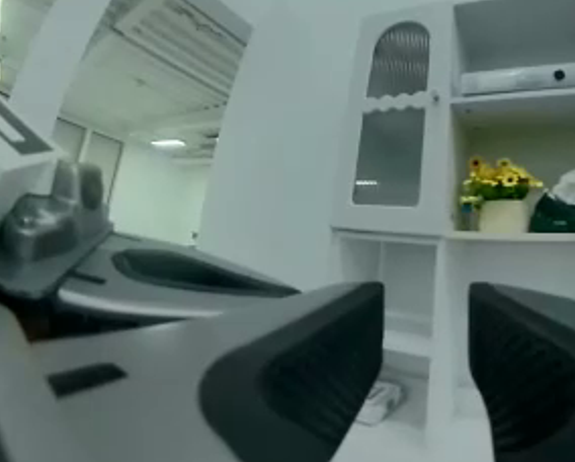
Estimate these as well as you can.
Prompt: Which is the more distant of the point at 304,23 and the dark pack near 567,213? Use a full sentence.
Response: From the camera's viewpoint, the farther of the point at 304,23 and the dark pack near 567,213 is the point at 304,23.

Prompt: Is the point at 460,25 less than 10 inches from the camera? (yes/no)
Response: no

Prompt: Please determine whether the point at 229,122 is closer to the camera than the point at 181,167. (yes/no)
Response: yes

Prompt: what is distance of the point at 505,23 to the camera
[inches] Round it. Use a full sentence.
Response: The camera's distance to the point at 505,23 comes out to 22 inches.

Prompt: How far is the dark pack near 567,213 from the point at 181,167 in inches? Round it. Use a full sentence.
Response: The vector from the dark pack near 567,213 to the point at 181,167 has a length of 258 inches.

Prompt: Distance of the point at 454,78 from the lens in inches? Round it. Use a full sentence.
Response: In camera coordinates, the point at 454,78 has a depth of 23 inches.

